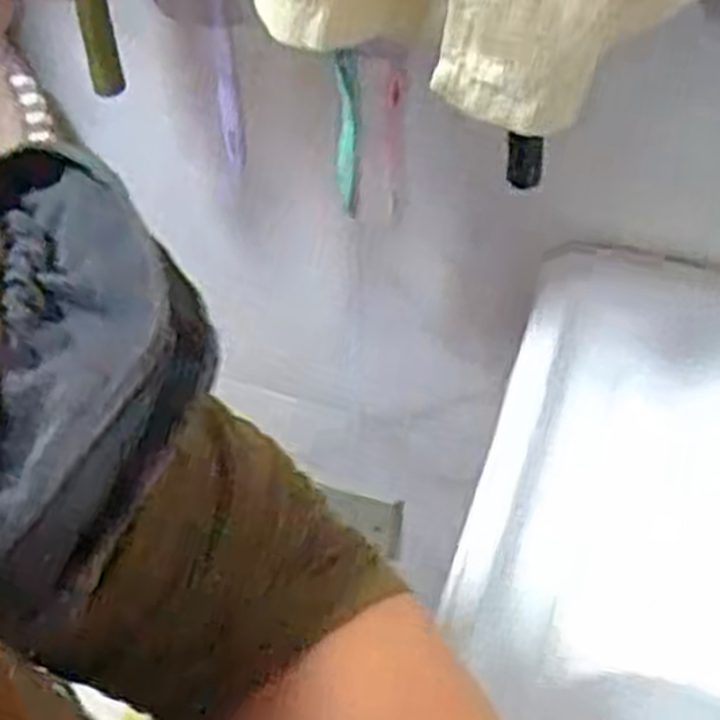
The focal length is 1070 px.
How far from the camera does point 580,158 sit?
714 mm

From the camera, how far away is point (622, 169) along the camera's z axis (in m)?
0.714

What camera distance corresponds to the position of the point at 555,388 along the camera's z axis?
711mm

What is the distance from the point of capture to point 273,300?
89.2 centimetres

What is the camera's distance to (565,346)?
71.6 cm

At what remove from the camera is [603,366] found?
0.703 m

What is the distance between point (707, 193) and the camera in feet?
2.353

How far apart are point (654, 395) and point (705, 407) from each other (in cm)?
3.3

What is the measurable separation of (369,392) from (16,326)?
0.702m

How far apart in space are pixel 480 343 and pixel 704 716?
0.357 metres

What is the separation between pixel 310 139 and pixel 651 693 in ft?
1.400

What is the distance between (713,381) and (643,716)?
8.29 inches

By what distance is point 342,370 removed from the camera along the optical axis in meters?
0.926

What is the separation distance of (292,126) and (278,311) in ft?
0.629

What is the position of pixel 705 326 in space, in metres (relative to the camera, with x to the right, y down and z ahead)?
(0.215, -0.019, 0.682)

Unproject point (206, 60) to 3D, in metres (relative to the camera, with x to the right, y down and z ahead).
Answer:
(-0.087, -0.165, 0.611)

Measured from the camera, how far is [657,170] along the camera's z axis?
0.712 metres

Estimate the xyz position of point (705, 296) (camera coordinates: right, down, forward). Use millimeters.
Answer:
(218, -38, 691)

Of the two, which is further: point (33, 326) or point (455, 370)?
point (455, 370)
